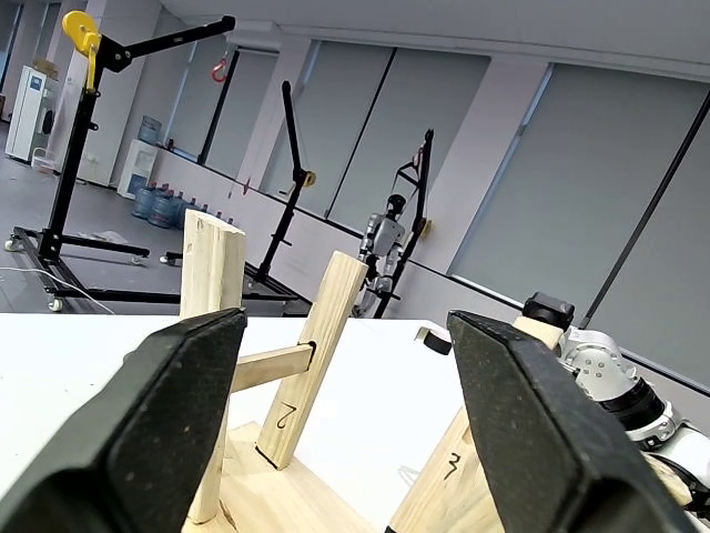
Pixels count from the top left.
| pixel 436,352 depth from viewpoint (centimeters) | 104.7 |
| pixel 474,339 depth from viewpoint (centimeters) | 8.3 |
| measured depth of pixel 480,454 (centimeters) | 7.7 |
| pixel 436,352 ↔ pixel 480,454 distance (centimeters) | 100.8 |
